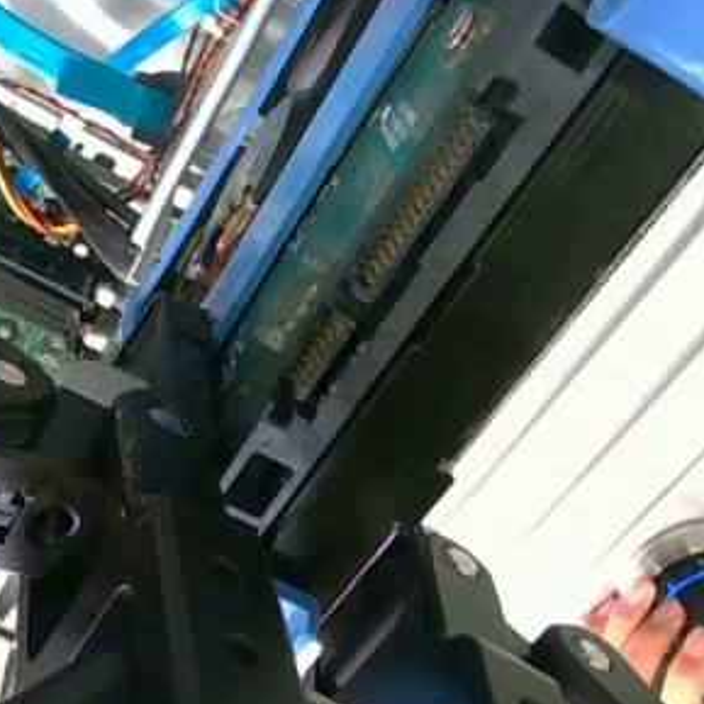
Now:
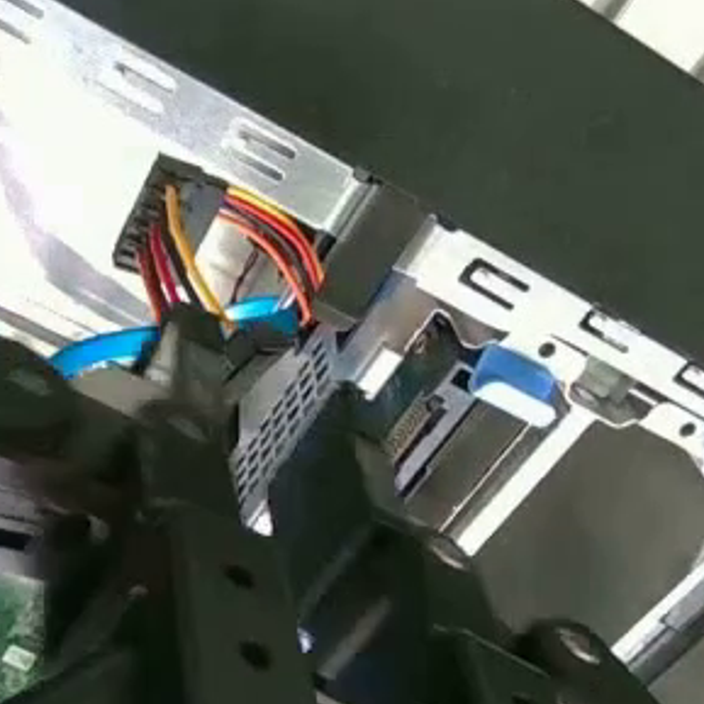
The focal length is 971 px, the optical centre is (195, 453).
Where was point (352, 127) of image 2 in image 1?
out of view
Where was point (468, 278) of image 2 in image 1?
out of view
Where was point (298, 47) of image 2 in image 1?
out of view
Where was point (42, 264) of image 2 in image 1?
hidden
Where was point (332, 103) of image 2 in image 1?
out of view
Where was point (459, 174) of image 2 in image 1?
out of view
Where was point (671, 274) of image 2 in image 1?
out of view
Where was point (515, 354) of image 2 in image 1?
out of view
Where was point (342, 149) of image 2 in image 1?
out of view
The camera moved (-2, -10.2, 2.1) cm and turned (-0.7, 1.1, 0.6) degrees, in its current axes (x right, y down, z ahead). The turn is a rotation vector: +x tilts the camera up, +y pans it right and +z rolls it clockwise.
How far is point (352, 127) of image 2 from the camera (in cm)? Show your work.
Same point in image 1: out of view, so can't triangulate
Depth by eye ≈ 14.8 cm
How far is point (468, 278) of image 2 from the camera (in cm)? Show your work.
Same point in image 1: out of view, so can't triangulate
Depth by eye ≈ 16.5 cm
